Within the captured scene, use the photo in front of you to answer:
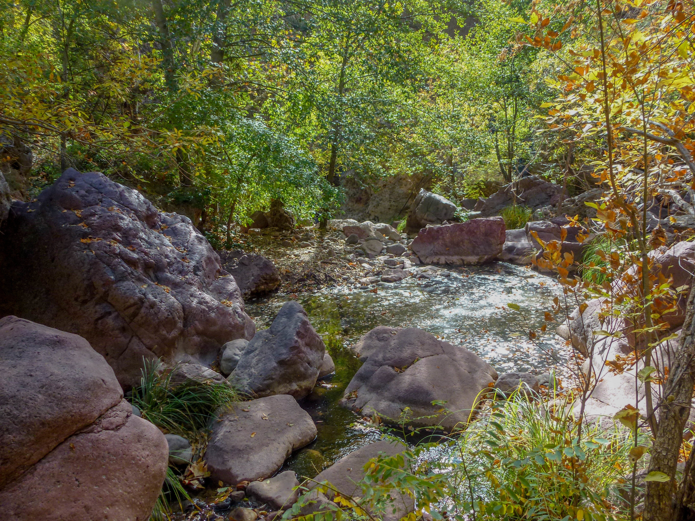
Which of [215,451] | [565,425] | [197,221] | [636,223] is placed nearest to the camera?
[636,223]

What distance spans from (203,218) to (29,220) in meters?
5.15

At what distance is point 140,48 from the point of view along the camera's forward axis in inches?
408

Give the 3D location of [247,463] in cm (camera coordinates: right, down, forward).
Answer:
(-76, 154, 331)

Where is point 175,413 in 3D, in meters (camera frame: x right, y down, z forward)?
(-1.51, 1.35, 3.83)

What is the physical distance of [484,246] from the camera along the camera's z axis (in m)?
10.1

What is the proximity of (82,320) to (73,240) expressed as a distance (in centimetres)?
85

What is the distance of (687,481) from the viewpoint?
1.70m

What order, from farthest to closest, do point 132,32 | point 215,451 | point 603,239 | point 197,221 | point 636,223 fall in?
point 197,221
point 132,32
point 603,239
point 215,451
point 636,223

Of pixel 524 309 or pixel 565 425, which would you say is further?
pixel 524 309

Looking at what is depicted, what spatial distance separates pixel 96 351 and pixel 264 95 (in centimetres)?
893

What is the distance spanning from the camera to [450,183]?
54.1 ft

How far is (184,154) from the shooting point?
8695mm

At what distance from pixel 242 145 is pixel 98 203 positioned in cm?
405

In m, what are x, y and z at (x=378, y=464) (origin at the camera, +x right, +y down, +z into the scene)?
(0.12, 0.83, 1.77)

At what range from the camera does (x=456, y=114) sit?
1208cm

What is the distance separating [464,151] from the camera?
13.8 m

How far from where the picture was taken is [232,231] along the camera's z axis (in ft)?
36.2

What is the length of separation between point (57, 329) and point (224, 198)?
18.6 feet

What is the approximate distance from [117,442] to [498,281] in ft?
25.2

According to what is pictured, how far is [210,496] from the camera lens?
310 cm

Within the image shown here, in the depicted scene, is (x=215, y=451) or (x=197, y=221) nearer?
(x=215, y=451)

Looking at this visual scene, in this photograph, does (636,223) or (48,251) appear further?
(48,251)
